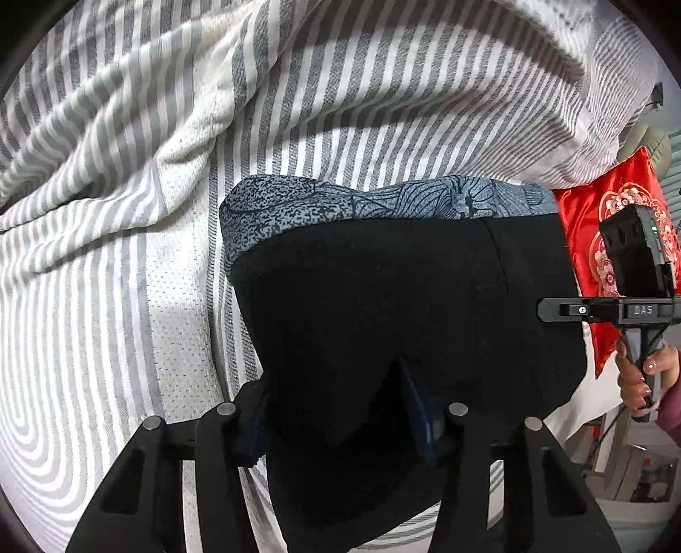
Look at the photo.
closer to camera: pixel (x=266, y=323) or pixel (x=531, y=182)? Reply in plain English.
In the comparison between pixel (x=266, y=323) and pixel (x=531, y=182), the closer to the camera is pixel (x=266, y=323).

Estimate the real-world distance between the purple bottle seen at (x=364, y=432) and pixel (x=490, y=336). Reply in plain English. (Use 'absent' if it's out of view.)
absent

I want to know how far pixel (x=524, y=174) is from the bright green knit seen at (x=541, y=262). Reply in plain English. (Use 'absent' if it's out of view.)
absent

